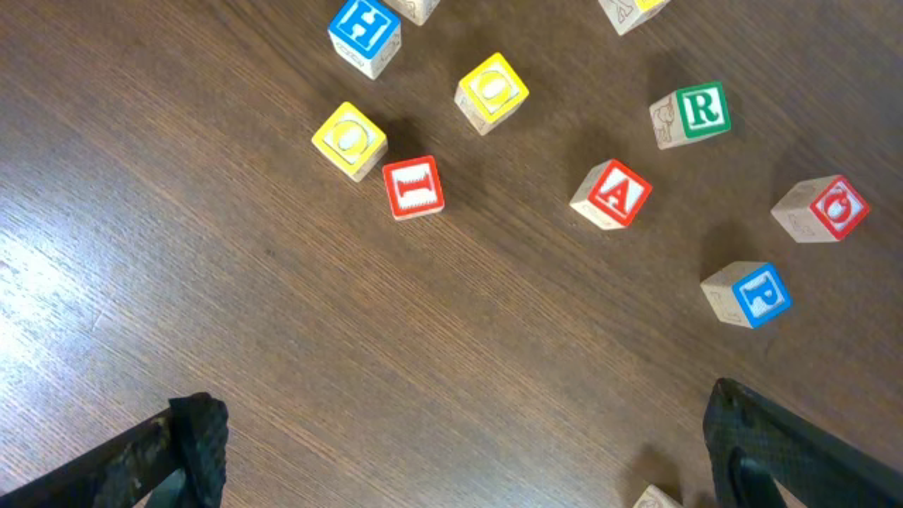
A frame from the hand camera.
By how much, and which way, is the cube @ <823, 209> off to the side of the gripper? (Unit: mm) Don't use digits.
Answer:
Two hundred twenty-seven millimetres right.
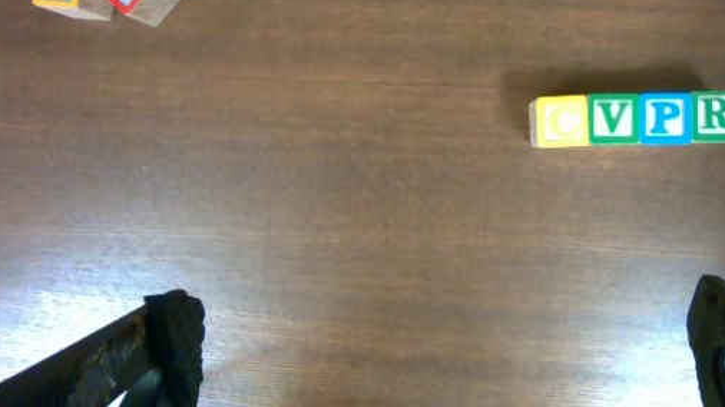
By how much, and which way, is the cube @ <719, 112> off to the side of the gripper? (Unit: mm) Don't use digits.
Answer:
One hundred seventy millimetres right.
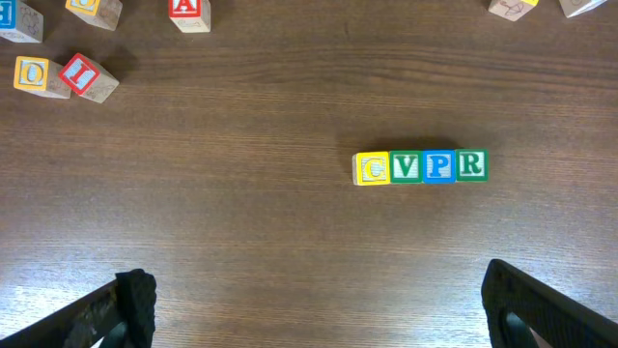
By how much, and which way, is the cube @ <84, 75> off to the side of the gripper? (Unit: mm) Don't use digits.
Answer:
Two hundred ten millimetres left.
